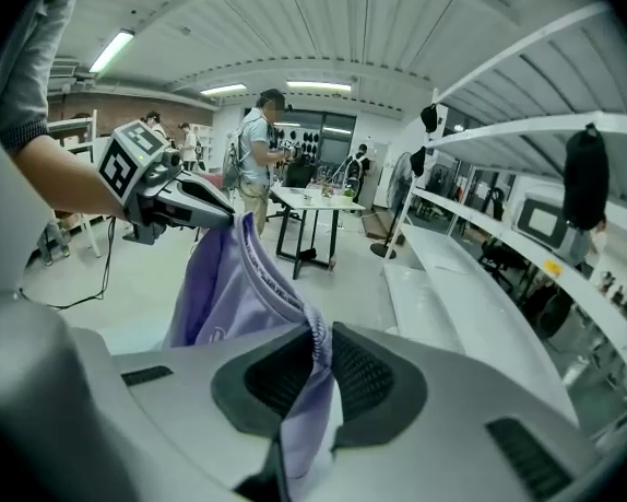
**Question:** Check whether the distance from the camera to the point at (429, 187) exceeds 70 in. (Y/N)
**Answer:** Y

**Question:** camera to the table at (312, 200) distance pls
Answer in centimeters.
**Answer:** About 121.7 cm

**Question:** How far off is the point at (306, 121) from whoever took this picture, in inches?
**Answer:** About 152.8 in

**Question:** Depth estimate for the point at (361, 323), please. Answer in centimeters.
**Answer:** About 121.7 cm

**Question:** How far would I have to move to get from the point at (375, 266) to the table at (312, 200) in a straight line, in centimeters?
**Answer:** About 121.8 cm

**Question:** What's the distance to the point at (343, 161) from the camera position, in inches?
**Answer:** About 162.0 in

